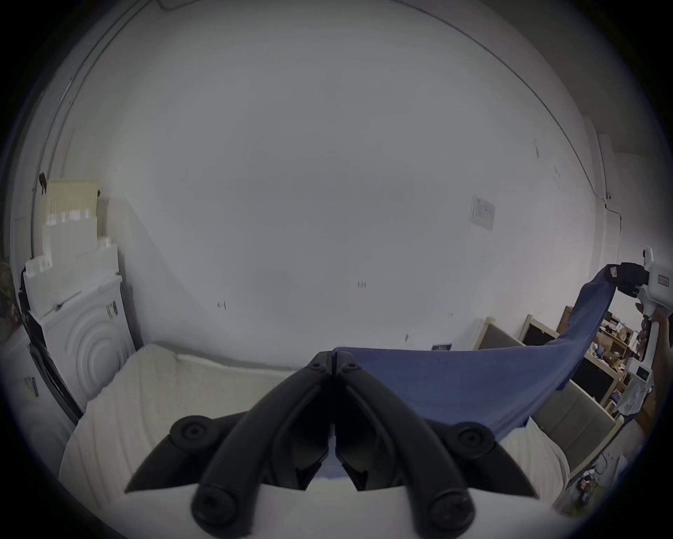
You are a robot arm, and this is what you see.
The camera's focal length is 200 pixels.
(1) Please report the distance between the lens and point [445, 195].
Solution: 86.5 cm
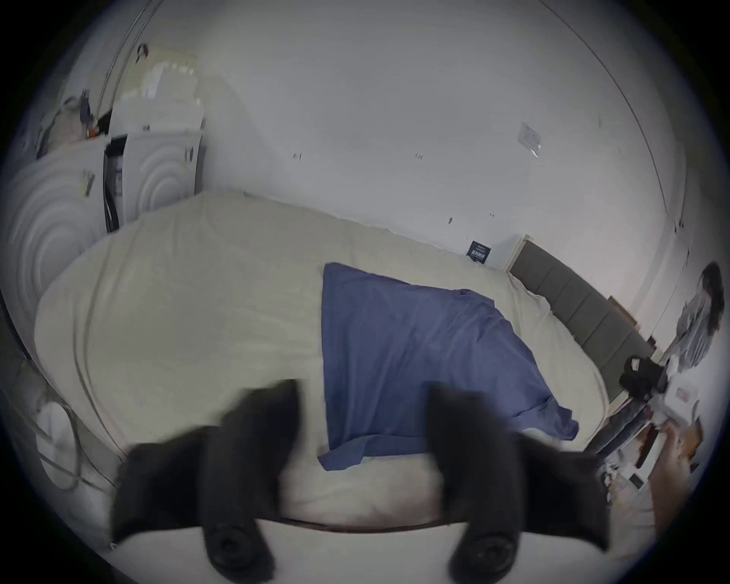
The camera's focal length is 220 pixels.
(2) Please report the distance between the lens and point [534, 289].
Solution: 107.5 cm
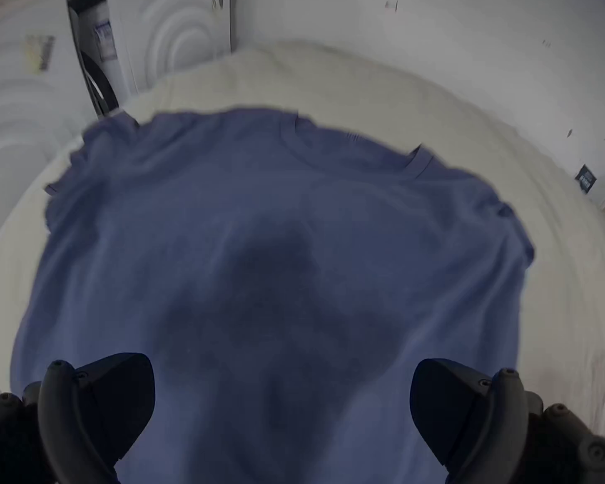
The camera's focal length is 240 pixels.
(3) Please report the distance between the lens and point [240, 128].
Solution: 23.0 cm
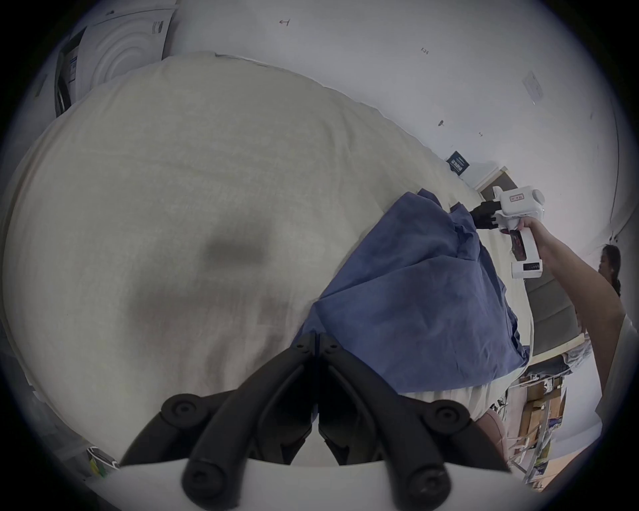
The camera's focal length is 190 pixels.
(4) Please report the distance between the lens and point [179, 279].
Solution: 10.6 cm
